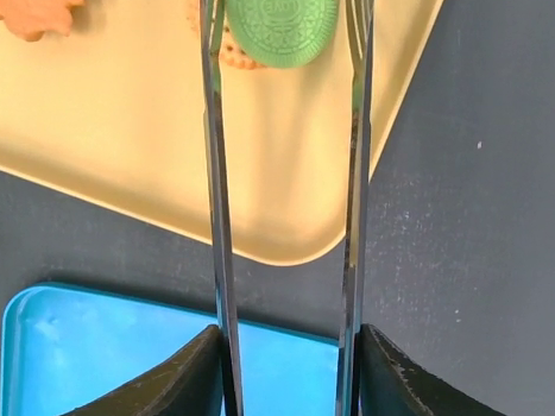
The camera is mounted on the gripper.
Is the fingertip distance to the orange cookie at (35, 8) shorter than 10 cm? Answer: no
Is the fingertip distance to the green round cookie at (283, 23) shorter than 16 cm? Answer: yes
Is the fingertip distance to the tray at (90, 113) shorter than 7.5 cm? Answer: no
